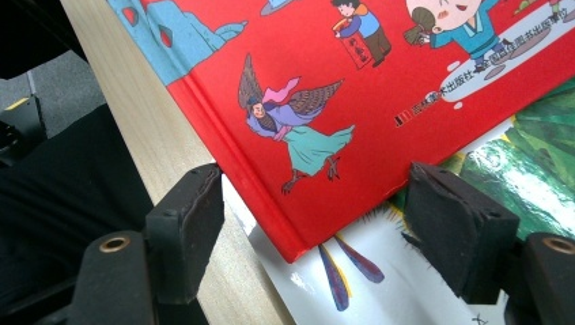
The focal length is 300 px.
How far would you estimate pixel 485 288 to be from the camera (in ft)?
0.210

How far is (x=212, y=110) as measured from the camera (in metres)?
0.093

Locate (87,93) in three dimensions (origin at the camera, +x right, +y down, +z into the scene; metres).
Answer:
(-0.804, -0.279, 1.180)

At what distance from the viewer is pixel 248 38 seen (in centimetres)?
9.2

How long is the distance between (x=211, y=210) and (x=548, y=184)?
0.111m

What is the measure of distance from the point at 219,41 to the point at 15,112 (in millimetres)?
1507

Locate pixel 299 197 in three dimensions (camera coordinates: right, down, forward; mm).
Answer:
(4, 11, 91)

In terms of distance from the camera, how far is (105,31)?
0.218 metres

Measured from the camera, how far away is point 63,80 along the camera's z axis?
49.08 inches

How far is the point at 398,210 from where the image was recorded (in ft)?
0.343

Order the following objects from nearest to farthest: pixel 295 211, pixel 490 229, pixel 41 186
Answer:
pixel 490 229 → pixel 295 211 → pixel 41 186

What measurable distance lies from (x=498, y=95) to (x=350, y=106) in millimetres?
60

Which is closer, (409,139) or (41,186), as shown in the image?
(409,139)

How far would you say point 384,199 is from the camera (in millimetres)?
93

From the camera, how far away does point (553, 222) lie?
3.76 inches

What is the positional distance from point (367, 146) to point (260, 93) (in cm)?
3.7

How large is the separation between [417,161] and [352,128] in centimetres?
2.2

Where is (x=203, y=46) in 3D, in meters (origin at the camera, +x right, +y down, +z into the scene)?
(-0.026, -0.036, 0.092)

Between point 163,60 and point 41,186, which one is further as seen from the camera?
point 41,186

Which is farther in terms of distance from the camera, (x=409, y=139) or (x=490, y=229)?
(x=409, y=139)

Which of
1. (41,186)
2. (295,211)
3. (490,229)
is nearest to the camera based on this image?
(490,229)

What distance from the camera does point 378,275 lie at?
0.102 meters
